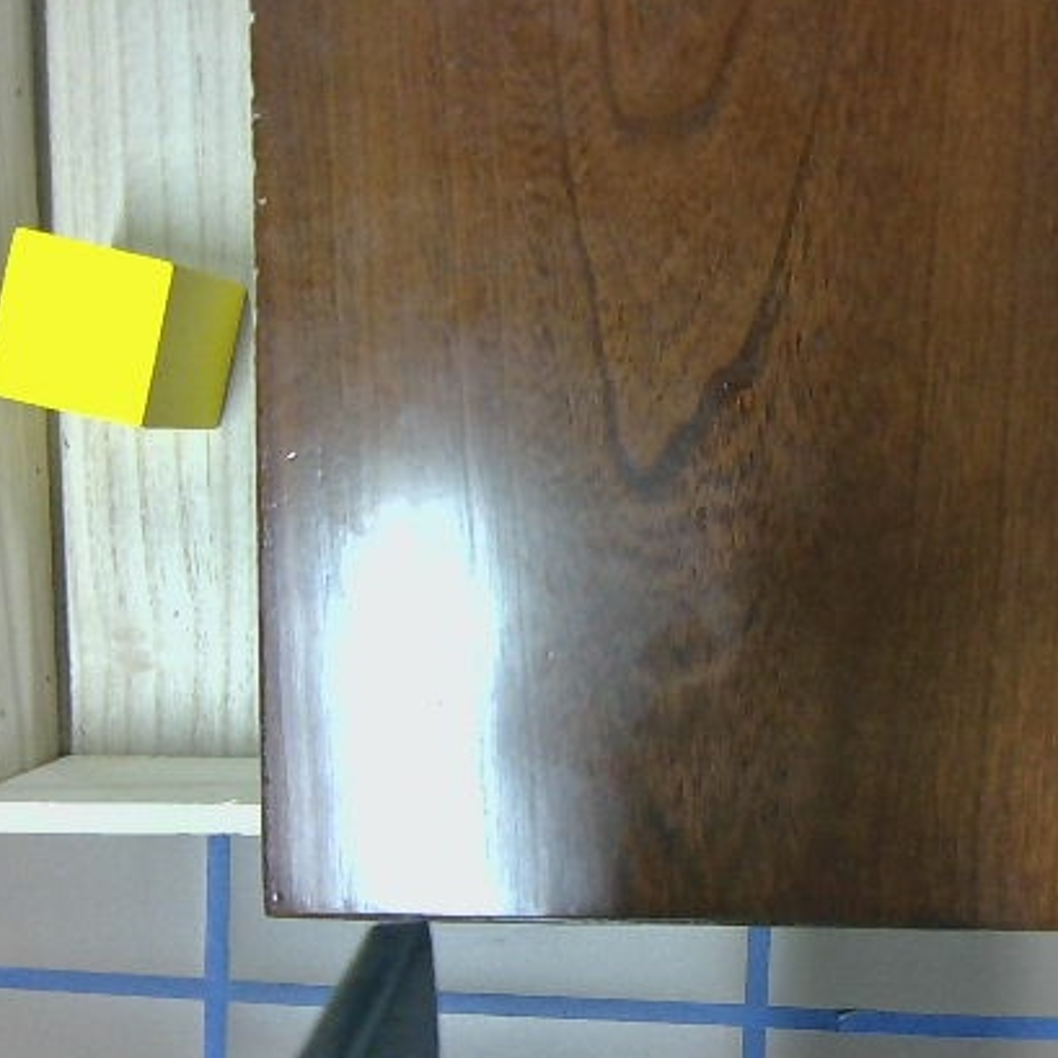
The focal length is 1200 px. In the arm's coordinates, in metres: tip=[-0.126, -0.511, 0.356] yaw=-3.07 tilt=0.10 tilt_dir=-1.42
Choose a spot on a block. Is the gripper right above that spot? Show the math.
Block: pixel (107, 332)
Spot straight below the gripper: (756, 726)
Offset right in the picture ≈ -0.185 m
Offset up in the picture ≈ 0.110 m
Picture right, in the arm's axes = (cos(yaw), sin(yaw)) = (cos(-3.07), sin(-3.07)) = (-0.997, -0.072)
Picture up, in the arm's axes = (-sin(yaw), cos(yaw)) = (0.072, -0.997)
Move = offset right * picture right + offset up * picture up = -0.185 * (-0.997, -0.072) + 0.110 * (0.072, -0.997) = (0.192, -0.096) m
Goal = tip + move = (-0.126, -0.511) + (0.192, -0.096) = (0.066, -0.607) m
Length of the move = sqrt(0.192^2 + (-0.096)^2) = 0.215 m
Lined up (within 0.02 m)? 0.215 >= 0.02, so no
